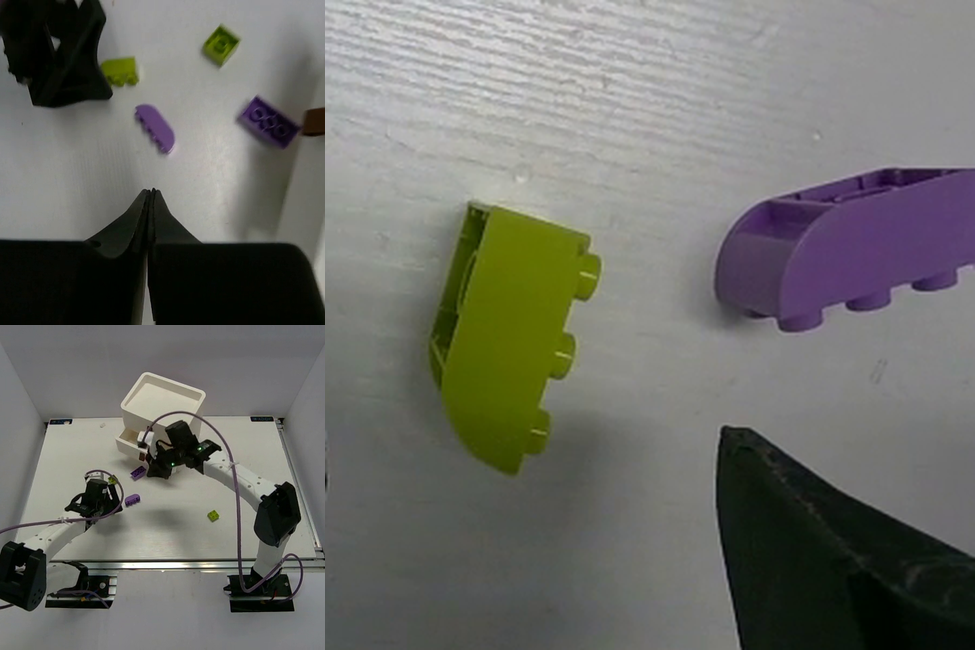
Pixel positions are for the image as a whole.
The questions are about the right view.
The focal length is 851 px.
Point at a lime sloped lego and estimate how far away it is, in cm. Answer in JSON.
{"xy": [509, 336], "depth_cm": 15.5}
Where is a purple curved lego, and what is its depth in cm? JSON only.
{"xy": [883, 240], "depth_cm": 16.7}
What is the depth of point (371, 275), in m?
0.177
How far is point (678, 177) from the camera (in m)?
0.187
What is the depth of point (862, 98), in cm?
19.3
